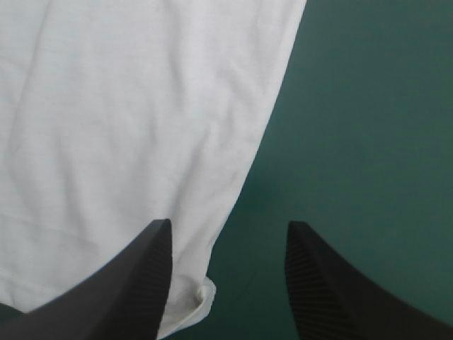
**Is it a move to the right to line the TCP up with the white T-shirt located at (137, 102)? Write 1 for yes and 0 for no.**
0

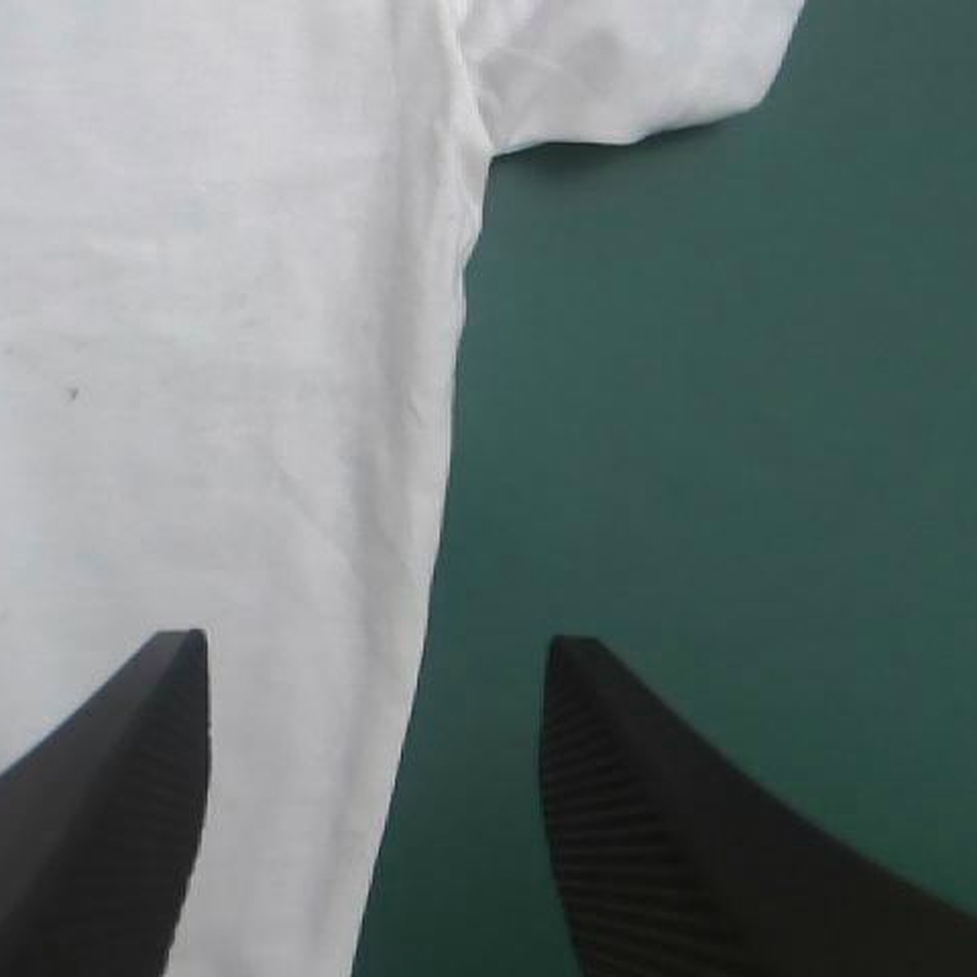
**Is it a move to the right to line the TCP up with the T-shirt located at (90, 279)? Write 1 for yes and 0 for no.**
0

